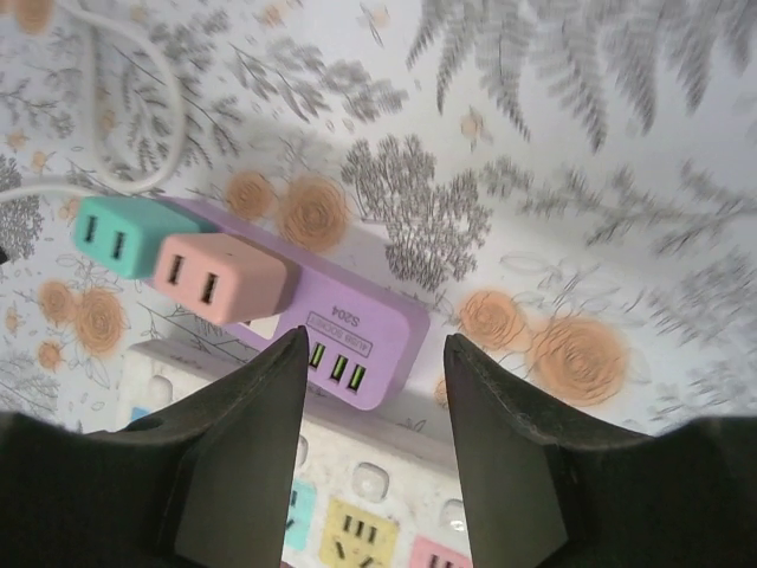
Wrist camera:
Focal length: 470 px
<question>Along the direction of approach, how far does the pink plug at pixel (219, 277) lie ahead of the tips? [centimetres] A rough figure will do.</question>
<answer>3 centimetres forward.</answer>
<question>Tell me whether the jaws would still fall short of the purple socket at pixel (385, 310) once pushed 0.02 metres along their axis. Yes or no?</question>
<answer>yes</answer>
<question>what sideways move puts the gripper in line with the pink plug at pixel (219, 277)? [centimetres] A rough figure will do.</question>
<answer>6 centimetres to the left, more or less.</answer>
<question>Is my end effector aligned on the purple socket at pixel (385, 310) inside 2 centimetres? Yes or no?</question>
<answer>no</answer>
